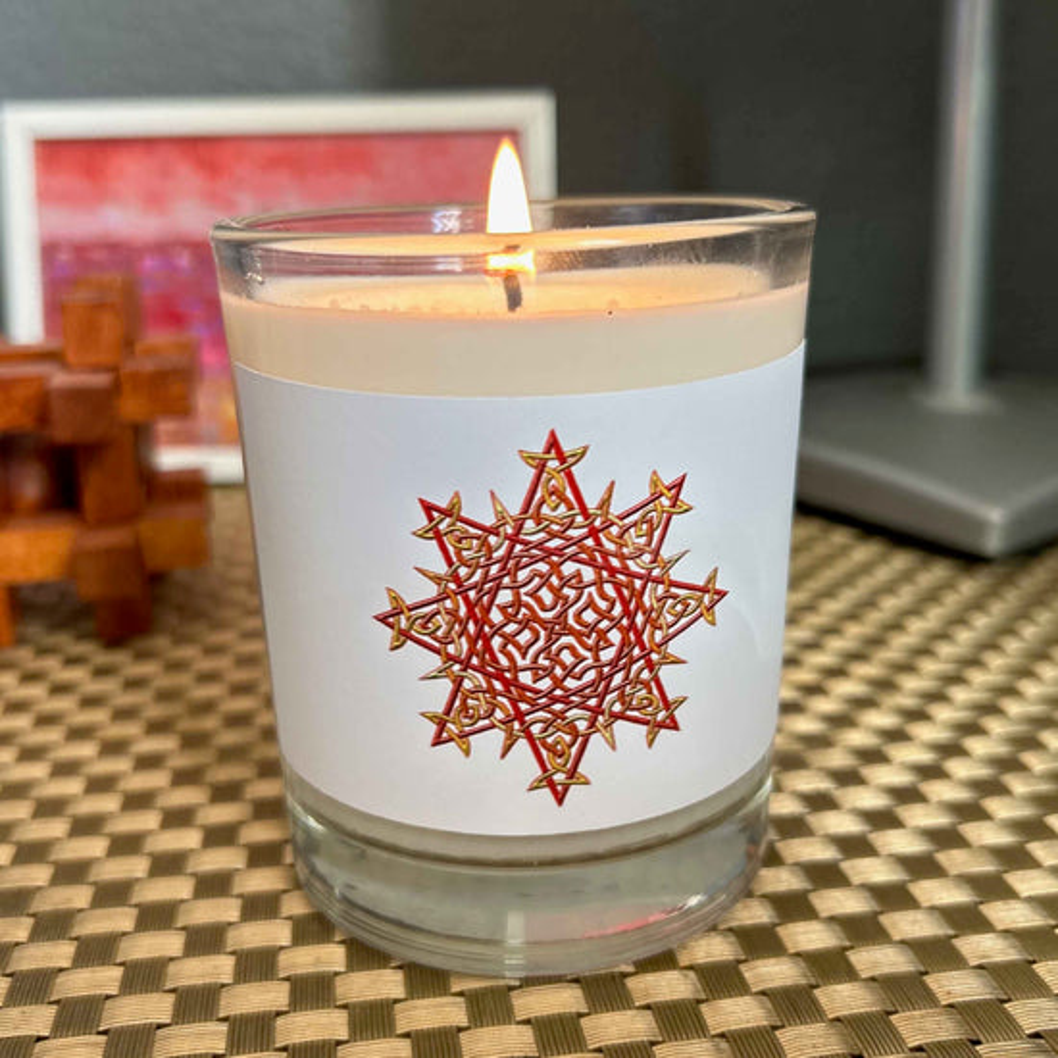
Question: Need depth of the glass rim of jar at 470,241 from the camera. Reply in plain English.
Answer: Looking through the camera, the glass rim of jar at 470,241 is about 23.0 cm away.

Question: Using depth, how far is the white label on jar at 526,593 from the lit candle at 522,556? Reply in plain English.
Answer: The distance of the white label on jar at 526,593 from the lit candle at 522,556 is about 0.5 cm.

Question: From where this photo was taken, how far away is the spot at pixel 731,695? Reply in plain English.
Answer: From the viewpoint of this photo, the spot at pixel 731,695 is 25.5 cm away.

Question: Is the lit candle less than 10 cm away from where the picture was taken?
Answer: No

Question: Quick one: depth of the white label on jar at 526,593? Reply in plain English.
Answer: In this image, the depth of the white label on jar at 526,593 is roughly 23.7 cm.

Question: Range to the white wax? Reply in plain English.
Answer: The z-distance from the camera to the white wax is 22.9 cm.

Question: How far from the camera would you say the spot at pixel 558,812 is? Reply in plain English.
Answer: As far as I can tell, the spot at pixel 558,812 is 24.6 cm from the camera.

